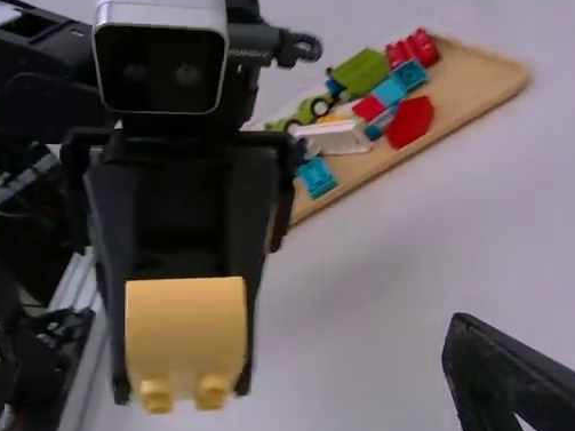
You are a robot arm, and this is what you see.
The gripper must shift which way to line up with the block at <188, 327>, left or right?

Left.

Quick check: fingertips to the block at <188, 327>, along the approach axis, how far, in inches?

Roughly 0.7 in.

